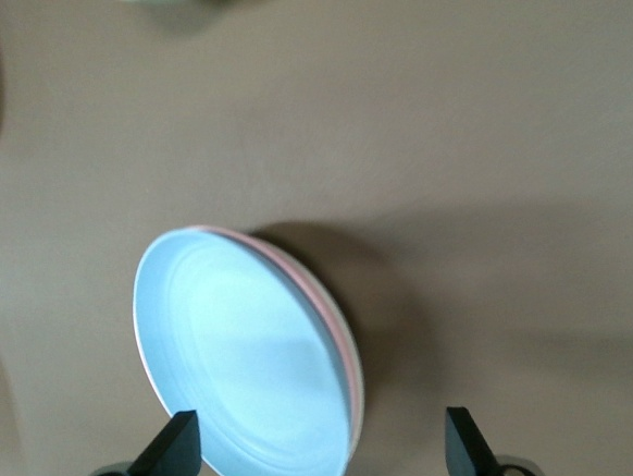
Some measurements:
the blue plate @ 245,381 horizontal side vs hand ... Left
forward end effector travel left to the blue plate @ 245,381 ... 13.3 centimeters
